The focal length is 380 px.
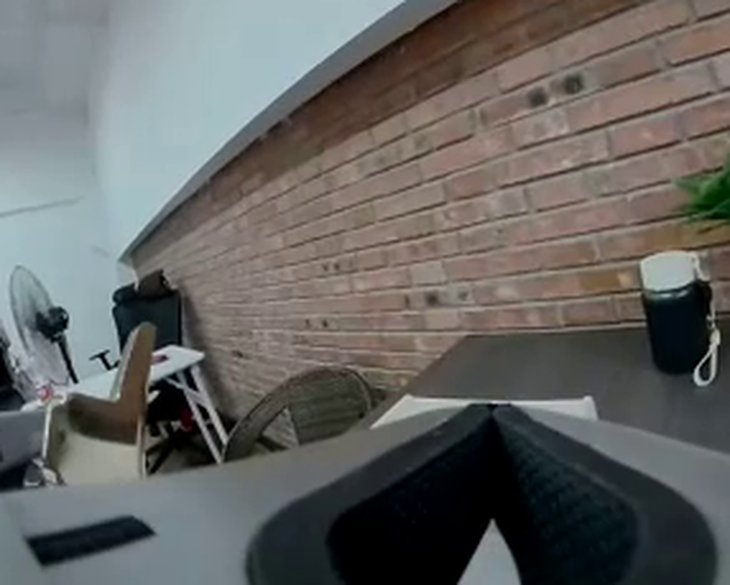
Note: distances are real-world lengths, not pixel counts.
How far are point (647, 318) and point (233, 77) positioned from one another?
1.213 m

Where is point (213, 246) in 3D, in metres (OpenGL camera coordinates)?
(-0.743, 0.204, -1.923)

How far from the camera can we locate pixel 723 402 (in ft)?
1.025

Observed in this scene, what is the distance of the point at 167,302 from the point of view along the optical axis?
2.486 m

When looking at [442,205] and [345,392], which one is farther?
[345,392]

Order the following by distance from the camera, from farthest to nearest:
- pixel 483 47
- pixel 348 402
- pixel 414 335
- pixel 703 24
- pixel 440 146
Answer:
pixel 348 402
pixel 414 335
pixel 440 146
pixel 483 47
pixel 703 24

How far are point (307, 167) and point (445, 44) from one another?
0.583 metres

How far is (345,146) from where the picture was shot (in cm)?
97.4

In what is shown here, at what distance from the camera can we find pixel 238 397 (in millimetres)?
2388

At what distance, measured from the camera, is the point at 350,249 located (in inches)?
42.89

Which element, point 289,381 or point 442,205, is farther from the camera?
point 289,381

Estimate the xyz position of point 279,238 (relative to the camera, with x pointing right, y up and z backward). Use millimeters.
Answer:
(-300, 180, -1378)

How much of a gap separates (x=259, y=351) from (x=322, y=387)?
29.37 inches

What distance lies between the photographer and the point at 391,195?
904 mm

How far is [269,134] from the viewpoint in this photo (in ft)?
4.070

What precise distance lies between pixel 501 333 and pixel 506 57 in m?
0.561

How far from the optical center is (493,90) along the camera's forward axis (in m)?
0.617

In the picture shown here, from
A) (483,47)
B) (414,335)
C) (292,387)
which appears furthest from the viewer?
(292,387)

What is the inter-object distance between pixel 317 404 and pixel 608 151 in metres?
1.055

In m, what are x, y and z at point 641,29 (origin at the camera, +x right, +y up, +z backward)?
(0.398, 0.394, -0.386)

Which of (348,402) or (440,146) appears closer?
(440,146)

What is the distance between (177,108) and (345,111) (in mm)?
963

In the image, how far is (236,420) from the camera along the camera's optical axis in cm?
261.5
